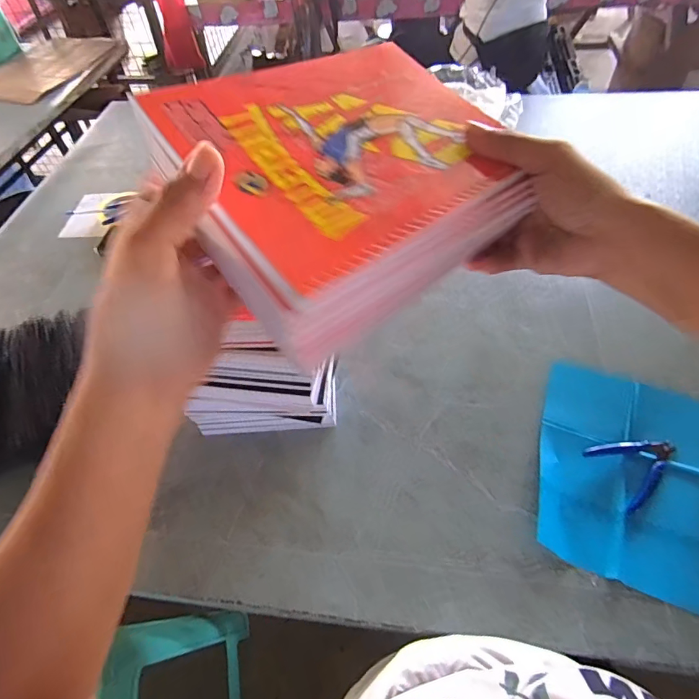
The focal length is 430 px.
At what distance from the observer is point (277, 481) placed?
0.59 meters

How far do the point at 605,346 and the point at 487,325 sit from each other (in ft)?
0.58

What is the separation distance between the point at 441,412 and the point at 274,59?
1.63 metres

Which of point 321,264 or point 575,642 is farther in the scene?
point 575,642

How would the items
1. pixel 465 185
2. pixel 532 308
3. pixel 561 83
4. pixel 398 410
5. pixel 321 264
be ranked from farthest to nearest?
pixel 561 83 → pixel 532 308 → pixel 398 410 → pixel 465 185 → pixel 321 264

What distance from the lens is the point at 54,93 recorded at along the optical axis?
5.806 ft

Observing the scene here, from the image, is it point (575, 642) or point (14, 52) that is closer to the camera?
point (575, 642)

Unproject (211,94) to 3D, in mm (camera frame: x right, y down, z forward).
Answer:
(-78, -143, 241)

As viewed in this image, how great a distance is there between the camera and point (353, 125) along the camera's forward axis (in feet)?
0.85

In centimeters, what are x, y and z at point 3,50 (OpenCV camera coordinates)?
(-160.2, -138.4, 198.8)

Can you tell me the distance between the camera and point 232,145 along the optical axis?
227 mm

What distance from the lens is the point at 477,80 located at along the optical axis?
43.39 inches

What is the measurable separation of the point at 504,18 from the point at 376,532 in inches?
67.10

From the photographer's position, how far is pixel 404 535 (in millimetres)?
544

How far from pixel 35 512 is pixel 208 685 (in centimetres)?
116.0

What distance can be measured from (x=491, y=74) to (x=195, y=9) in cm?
157.9

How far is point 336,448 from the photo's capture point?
60.8cm

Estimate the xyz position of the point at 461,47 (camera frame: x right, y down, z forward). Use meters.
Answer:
(0.405, -1.095, 1.557)

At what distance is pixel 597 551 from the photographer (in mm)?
517

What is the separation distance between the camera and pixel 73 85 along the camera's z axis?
1.67 meters

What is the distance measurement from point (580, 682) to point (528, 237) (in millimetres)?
278

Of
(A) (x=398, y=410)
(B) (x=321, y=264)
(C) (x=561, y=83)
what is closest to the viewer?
(B) (x=321, y=264)

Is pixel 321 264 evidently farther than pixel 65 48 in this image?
No
